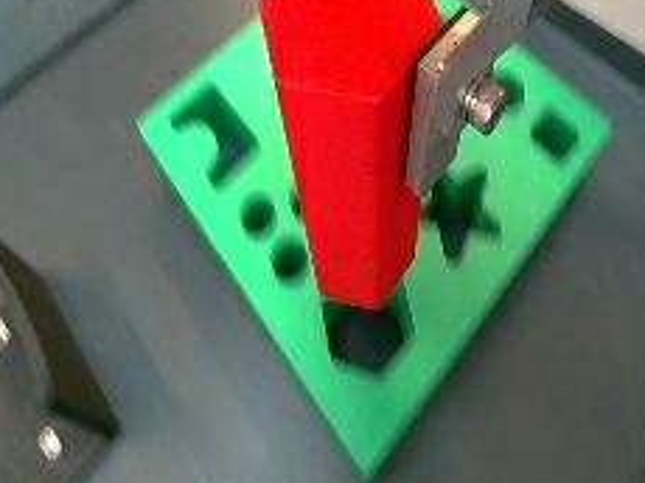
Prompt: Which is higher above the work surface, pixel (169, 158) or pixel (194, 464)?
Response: pixel (169, 158)

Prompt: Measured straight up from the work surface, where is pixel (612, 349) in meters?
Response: 0.000

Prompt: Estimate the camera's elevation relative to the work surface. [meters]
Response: 0.281

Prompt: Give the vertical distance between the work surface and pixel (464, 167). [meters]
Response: 0.049

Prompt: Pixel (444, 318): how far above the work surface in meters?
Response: 0.049

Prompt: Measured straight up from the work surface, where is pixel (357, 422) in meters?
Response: 0.048

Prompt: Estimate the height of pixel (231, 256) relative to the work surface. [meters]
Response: 0.049

